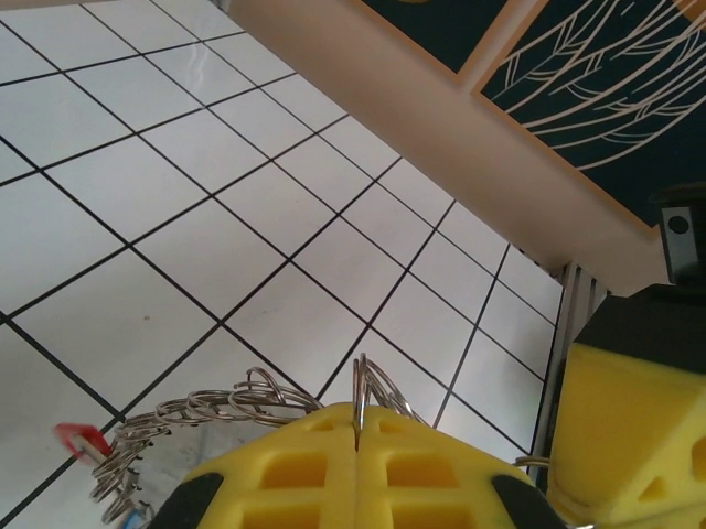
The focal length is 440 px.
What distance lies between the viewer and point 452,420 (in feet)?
1.311

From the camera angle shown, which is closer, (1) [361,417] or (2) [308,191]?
(1) [361,417]

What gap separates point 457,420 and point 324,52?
57.8 cm

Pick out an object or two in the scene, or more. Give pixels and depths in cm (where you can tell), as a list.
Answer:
- wire rings [221, 402]
- red tag [83, 440]: 25.9 cm

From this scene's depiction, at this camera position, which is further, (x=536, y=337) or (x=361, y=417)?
(x=536, y=337)

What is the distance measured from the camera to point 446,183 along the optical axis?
70.8 centimetres

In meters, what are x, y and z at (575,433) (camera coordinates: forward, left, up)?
(0.102, -0.053, -0.039)

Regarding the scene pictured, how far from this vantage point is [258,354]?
353 millimetres

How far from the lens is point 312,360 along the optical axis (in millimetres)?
372

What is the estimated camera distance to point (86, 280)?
1.068 feet

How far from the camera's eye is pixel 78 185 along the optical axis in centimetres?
37.0

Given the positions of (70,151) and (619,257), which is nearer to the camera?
(70,151)

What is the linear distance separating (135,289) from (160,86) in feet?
0.895

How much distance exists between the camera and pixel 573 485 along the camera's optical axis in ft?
0.318

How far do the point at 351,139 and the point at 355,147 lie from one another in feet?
0.051

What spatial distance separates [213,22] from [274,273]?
0.433 m

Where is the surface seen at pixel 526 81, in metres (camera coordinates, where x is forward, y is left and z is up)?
(0.584, -0.237, 0.251)

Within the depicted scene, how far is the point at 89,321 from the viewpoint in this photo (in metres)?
0.310
